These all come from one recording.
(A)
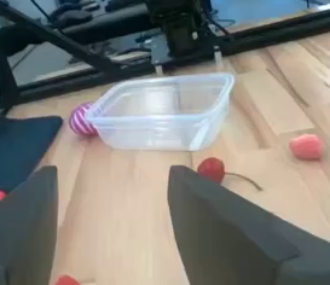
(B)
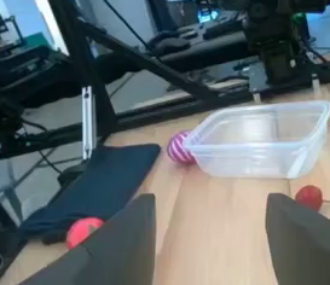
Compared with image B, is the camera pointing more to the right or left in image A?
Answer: right
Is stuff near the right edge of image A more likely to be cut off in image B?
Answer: yes
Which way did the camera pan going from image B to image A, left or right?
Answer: right
